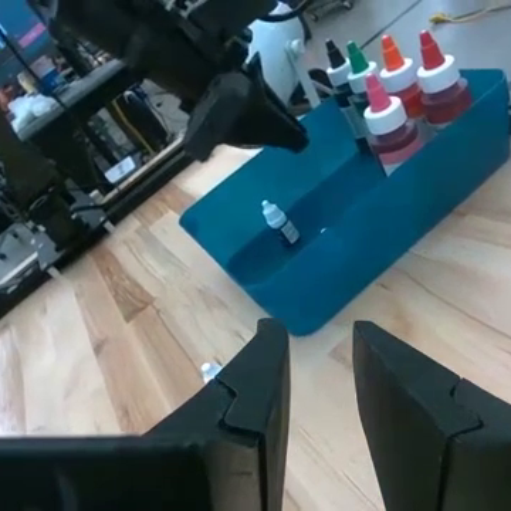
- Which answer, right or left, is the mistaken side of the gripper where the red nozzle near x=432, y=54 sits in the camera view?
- Left.
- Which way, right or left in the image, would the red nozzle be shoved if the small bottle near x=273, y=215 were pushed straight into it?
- Right.
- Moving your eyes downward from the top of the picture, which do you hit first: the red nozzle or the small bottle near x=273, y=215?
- The red nozzle.
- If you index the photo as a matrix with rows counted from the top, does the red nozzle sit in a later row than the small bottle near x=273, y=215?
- No.
